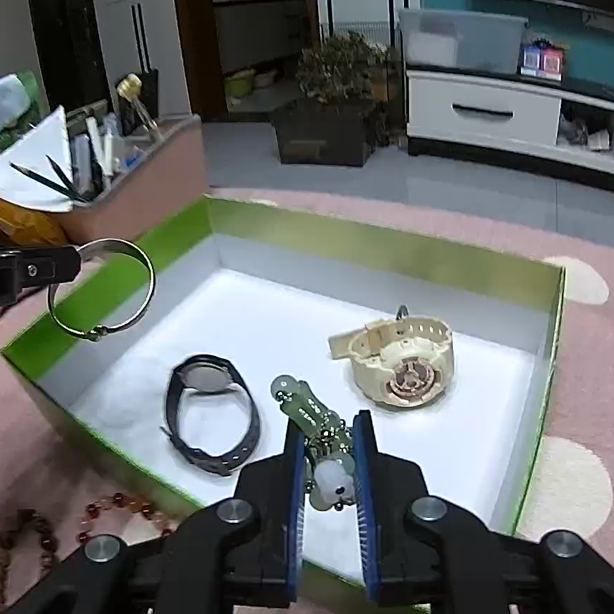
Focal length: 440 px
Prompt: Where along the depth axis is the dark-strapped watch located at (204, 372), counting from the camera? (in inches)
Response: 10.1

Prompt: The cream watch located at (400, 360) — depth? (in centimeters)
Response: 23.5

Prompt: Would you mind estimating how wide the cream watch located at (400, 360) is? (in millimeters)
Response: 61

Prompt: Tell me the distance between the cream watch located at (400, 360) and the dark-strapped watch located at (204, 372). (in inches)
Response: 4.6

